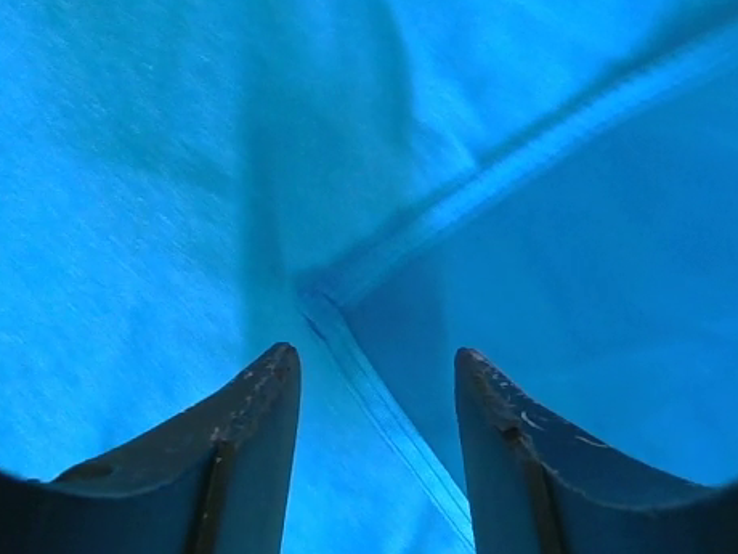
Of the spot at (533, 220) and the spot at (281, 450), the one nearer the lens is the spot at (281, 450).
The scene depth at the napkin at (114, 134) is 14.9 cm.
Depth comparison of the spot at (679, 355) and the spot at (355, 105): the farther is the spot at (679, 355).
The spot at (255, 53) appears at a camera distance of 14.8 cm.
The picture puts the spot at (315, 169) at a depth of 15.5 cm.
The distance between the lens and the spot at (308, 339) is 16.6 cm.
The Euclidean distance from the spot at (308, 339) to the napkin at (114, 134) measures 6.9 cm.
